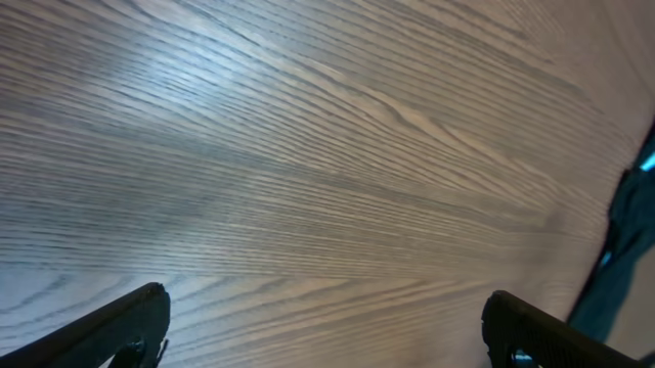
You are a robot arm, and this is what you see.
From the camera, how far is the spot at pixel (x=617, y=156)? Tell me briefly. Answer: From where the picture was taken, the spot at pixel (x=617, y=156) is about 58.1 centimetres away.
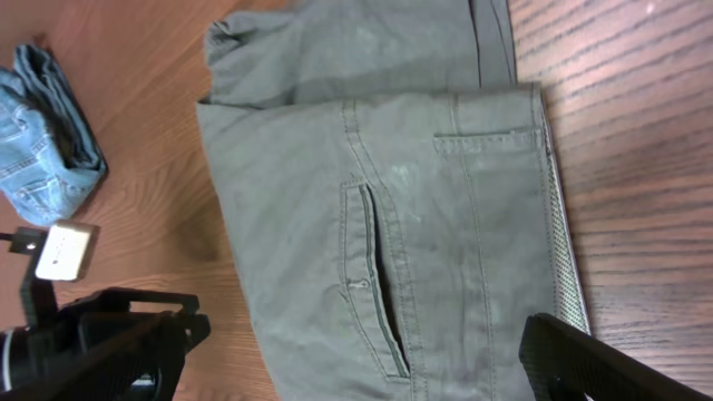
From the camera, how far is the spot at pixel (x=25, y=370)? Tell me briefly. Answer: From where the picture was taken, the spot at pixel (x=25, y=370) is about 23.5 centimetres away.
